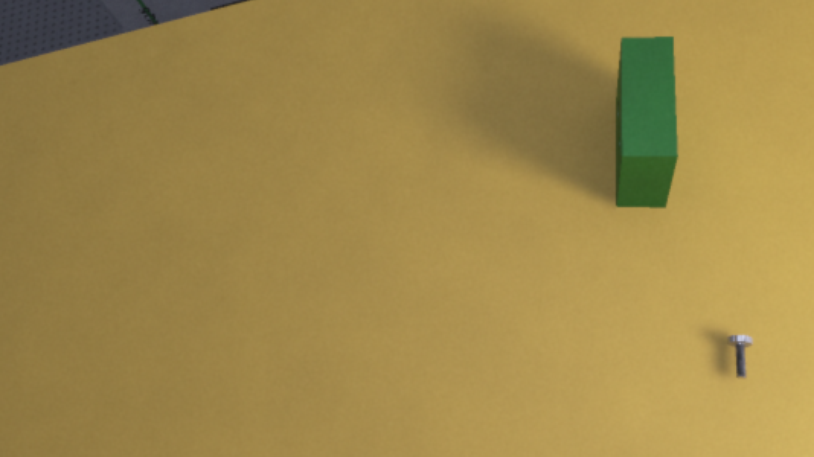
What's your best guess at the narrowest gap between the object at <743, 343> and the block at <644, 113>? Approximately 8.4 centimetres.
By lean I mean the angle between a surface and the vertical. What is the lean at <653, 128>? Approximately 90°.
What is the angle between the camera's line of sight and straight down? Approximately 27°.
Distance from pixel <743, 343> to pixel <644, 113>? Approximately 13.3 centimetres.
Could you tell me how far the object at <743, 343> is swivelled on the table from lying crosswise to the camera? Approximately 82°.
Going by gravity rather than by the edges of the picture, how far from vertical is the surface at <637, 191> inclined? Approximately 0°.
